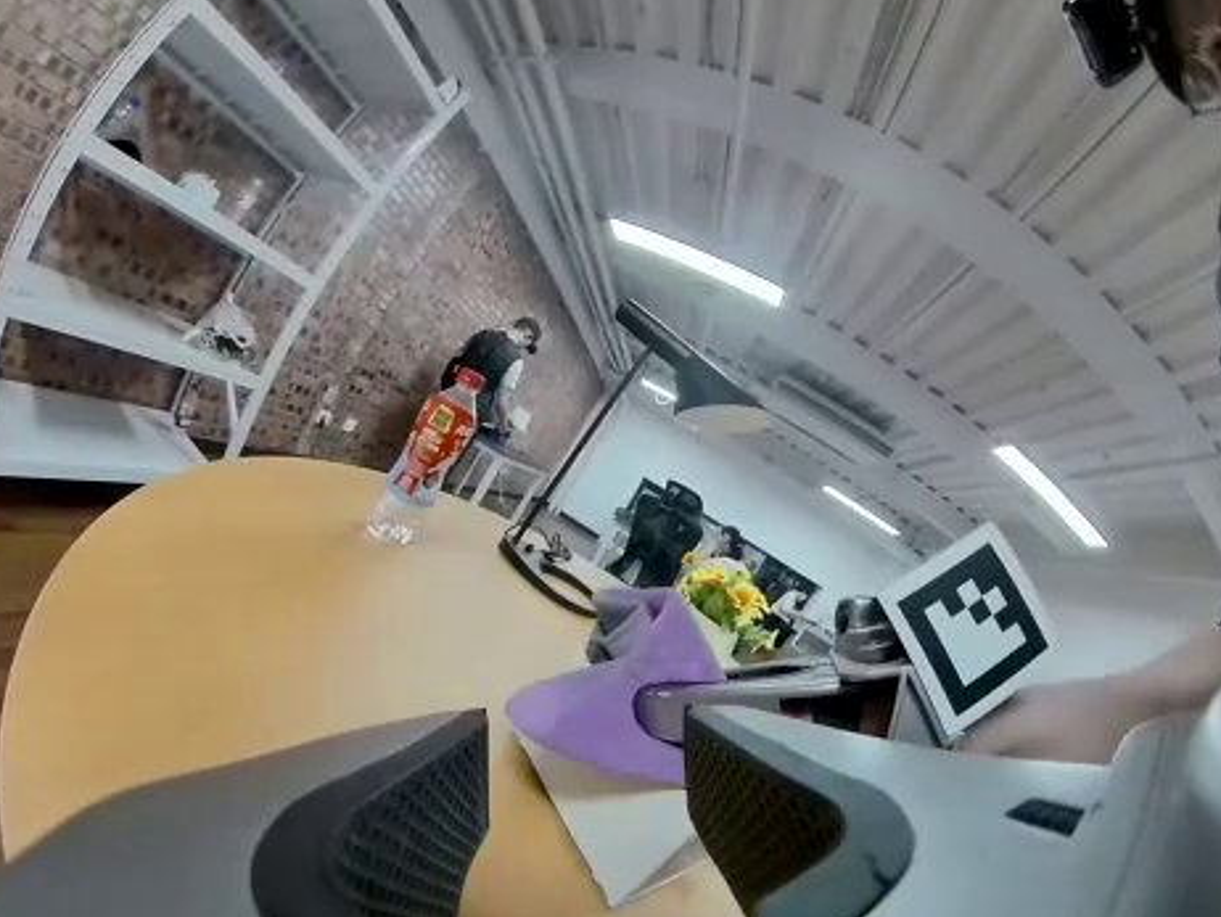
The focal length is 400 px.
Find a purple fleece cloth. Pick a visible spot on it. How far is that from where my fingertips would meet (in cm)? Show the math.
Where the fingertips would meet: pixel (623, 686), depth: about 11.0 cm
Purple fleece cloth: pixel (582, 717), depth: about 19.4 cm
Ahead = object depth - fingertip depth = 19.4 - 11.0 = 8.4 cm
Right of the fingertips: about -1.5 cm
Down from the fingertips: about 5.9 cm
Distance = sqrt(ahead^2 + right^2 + down^2) = sqrt(8.4^2 + (-1.5)^2 + 5.9^2) = 10.4 cm
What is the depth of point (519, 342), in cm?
280.8
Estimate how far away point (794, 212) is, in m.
2.04
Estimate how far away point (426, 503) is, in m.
0.46
